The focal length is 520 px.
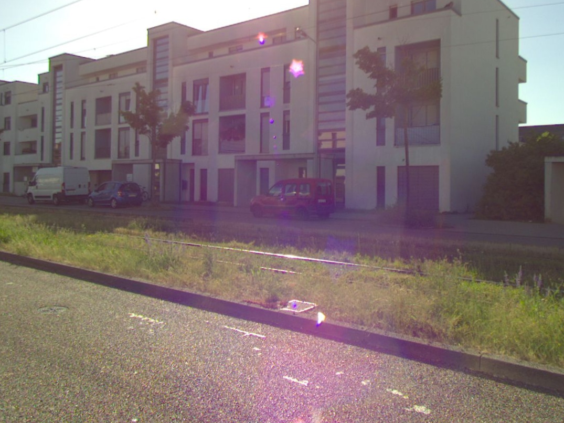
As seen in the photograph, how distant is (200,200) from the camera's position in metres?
36.9

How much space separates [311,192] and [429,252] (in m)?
10.0

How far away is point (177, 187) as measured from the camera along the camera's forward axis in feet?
116

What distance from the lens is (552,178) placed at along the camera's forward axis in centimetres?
2031

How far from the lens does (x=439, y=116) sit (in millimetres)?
27103

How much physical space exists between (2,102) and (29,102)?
11.8 feet

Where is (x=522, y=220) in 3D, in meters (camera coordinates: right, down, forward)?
(9.90, 0.35, 21.84)

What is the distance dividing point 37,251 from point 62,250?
0.42m

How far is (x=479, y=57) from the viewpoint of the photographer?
28.5m

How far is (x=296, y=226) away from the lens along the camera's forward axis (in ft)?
61.7

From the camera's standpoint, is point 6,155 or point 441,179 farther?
point 6,155

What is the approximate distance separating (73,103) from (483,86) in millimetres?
35495

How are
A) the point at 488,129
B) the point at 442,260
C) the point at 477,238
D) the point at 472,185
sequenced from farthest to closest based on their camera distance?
the point at 488,129, the point at 472,185, the point at 477,238, the point at 442,260

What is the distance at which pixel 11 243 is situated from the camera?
10.4 m

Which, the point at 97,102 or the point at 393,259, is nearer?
the point at 393,259

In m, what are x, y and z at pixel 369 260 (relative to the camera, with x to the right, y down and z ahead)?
(1.68, 0.89, 10.16)

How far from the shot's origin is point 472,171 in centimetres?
2782

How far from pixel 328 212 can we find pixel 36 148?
4305 cm

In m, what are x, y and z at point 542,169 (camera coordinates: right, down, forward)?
(10.72, -1.68, 21.68)

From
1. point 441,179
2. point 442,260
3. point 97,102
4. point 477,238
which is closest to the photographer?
point 442,260

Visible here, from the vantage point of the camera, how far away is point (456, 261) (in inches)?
398

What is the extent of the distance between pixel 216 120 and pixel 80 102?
17.8 metres

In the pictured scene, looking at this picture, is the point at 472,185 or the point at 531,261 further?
the point at 472,185
